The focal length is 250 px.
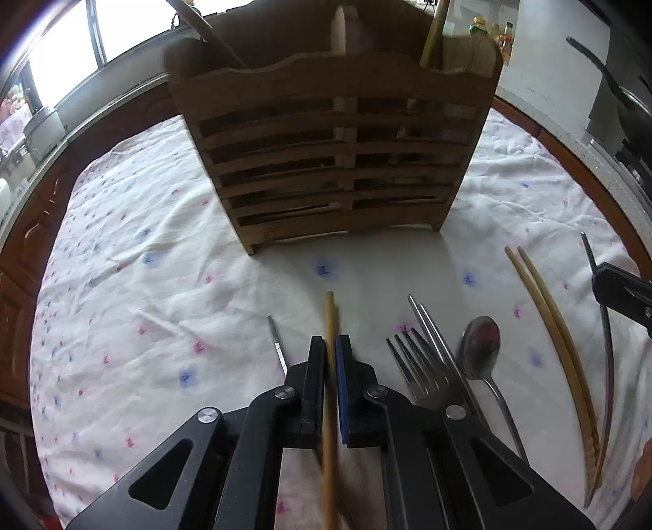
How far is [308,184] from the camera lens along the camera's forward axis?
12.4cm

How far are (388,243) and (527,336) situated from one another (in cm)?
11.8

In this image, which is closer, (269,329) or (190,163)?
(269,329)

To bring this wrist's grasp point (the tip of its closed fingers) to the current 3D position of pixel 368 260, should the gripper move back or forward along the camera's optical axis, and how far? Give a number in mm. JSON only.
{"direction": "forward", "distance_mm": 27}

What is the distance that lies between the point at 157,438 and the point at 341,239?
0.175 metres

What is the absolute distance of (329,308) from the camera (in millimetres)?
139

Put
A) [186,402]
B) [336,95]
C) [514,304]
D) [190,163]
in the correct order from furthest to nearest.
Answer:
[190,163]
[514,304]
[186,402]
[336,95]

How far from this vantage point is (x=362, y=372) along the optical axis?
3.72 inches

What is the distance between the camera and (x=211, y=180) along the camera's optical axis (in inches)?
4.29

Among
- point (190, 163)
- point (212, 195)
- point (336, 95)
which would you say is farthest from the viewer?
point (190, 163)

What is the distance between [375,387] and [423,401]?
52mm

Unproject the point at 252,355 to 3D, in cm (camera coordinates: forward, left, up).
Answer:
(12.8, 4.2, -4.1)

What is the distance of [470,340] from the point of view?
11.4 centimetres

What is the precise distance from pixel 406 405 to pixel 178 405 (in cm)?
12.2

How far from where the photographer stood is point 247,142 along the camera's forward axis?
9.6 cm

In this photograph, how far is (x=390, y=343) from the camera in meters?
0.130

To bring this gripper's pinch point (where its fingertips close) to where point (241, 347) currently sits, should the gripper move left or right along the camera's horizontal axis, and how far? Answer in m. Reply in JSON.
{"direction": "left", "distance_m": 0.049}

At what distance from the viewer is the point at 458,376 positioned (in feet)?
0.383

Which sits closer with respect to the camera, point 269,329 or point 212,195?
point 269,329

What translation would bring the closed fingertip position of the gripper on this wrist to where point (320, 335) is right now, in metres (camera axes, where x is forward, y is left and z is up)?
(0.003, 0.005, 0.004)

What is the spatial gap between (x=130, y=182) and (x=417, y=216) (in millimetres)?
329

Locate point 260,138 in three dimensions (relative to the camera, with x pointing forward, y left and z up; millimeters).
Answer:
(95, 31, 62)

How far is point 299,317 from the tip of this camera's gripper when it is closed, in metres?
0.023

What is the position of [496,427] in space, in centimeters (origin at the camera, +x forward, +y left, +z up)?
(10.1, -9.5, -8.5)

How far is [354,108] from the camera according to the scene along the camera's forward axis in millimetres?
89

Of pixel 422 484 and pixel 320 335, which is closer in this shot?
pixel 422 484

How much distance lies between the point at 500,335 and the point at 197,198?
0.256m
